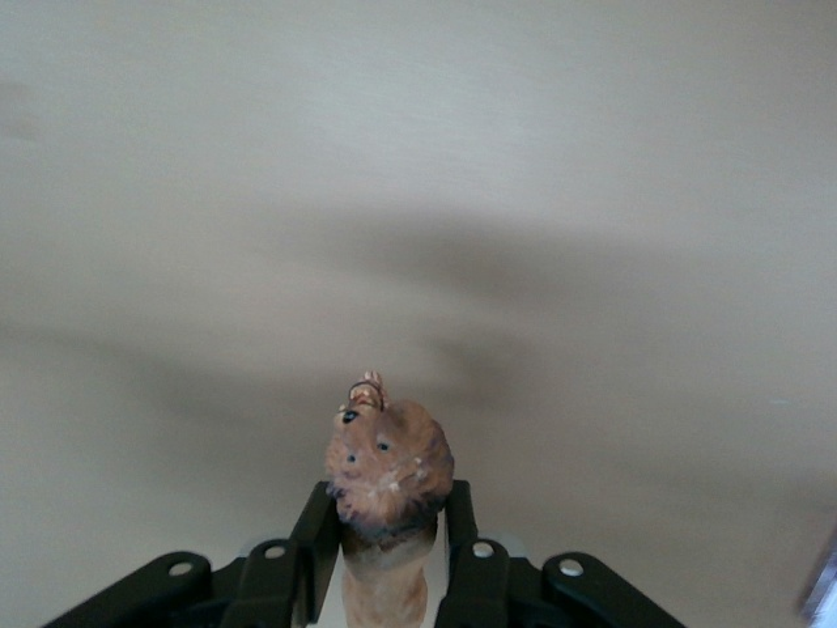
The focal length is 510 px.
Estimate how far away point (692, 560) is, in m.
0.33
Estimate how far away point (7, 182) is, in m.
0.29
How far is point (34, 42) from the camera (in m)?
0.27
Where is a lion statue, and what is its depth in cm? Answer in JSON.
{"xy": [387, 471], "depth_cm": 12.1}
